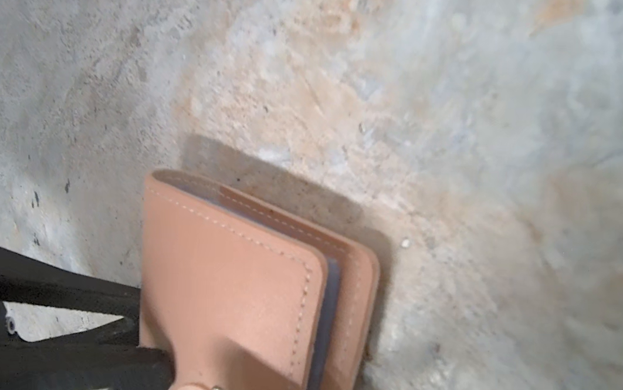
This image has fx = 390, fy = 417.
The point at (61, 133) sits deeper in the scene than the point at (469, 98), by 0.125 m.
The point at (7, 47) is more remote from the camera than the point at (104, 81) by 0.072 m.
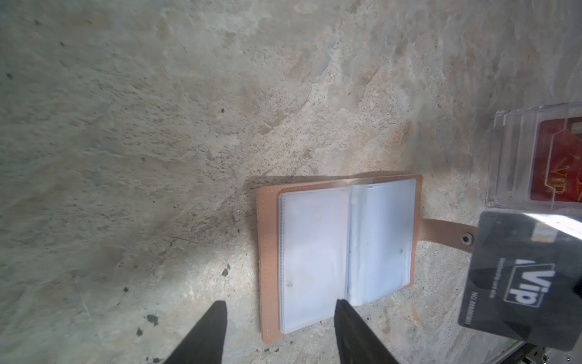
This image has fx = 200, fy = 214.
The point at (455, 163) sits deeper in the scene than the point at (169, 330), by 0.095 m.
The point at (411, 172) is more remote from the camera than the point at (104, 346) by 0.080 m.
